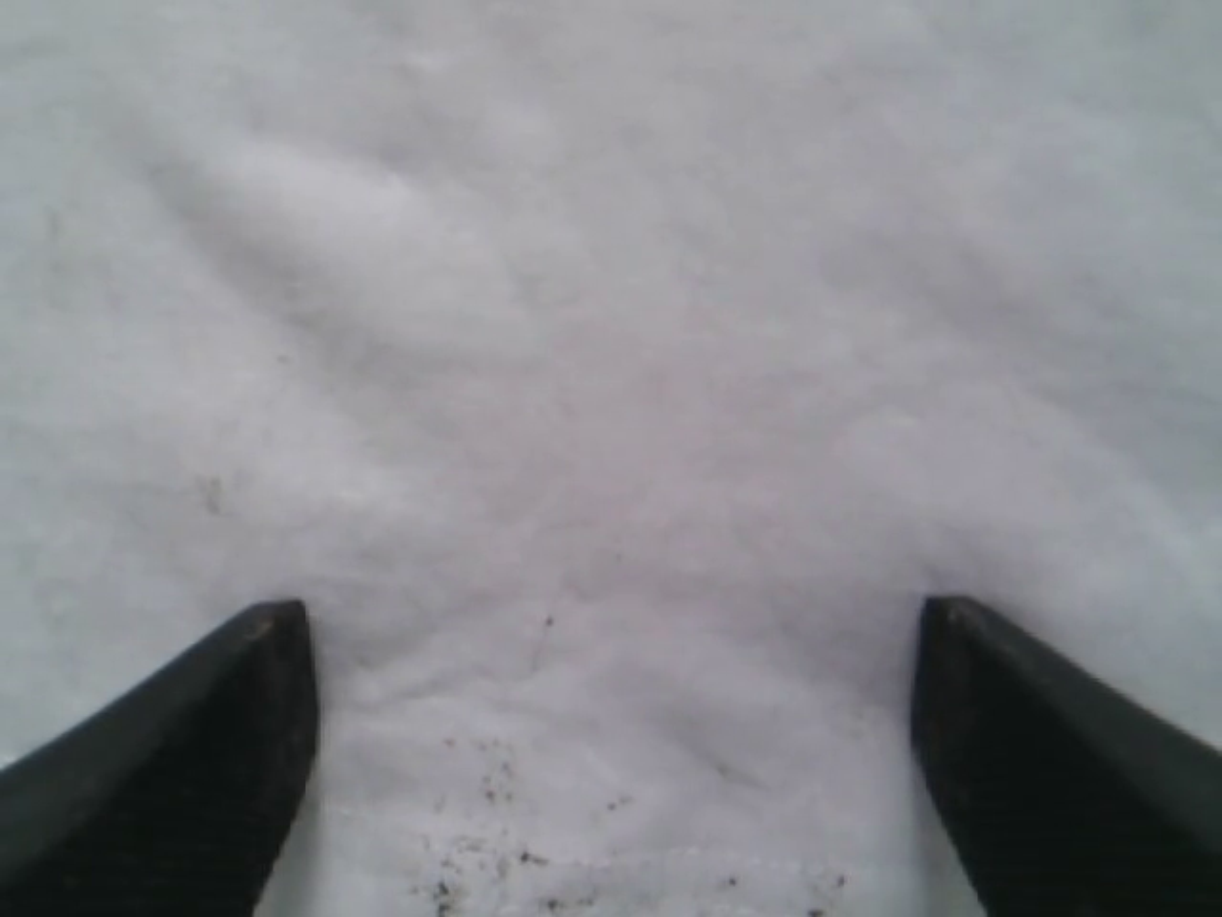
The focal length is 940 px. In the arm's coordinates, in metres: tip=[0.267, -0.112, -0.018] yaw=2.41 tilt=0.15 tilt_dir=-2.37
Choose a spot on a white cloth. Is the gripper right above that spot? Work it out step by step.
White cloth: pixel (604, 348)
Spot straight below the gripper: (620, 664)
Offset right in the picture ≈ -0.003 m
Offset up in the picture ≈ 0.041 m
Picture right, in the arm's axes = (cos(yaw), sin(yaw)) = (cos(2.41), sin(2.41)) = (-0.744, 0.668)
Picture up, in the arm's axes = (-sin(yaw), cos(yaw)) = (-0.668, -0.744)
Move = offset right * picture right + offset up * picture up = -0.003 * (-0.744, 0.668) + 0.041 * (-0.668, -0.744) = (-0.025, -0.033) m
Goal = tip + move = (0.267, -0.112) + (-0.025, -0.033) = (0.242, -0.145) m
Distance to move = sqrt((-0.025)^2 + (-0.033)^2) = 0.041 m
Lined up (within 0.02 m)? 0.041 >= 0.02, so no
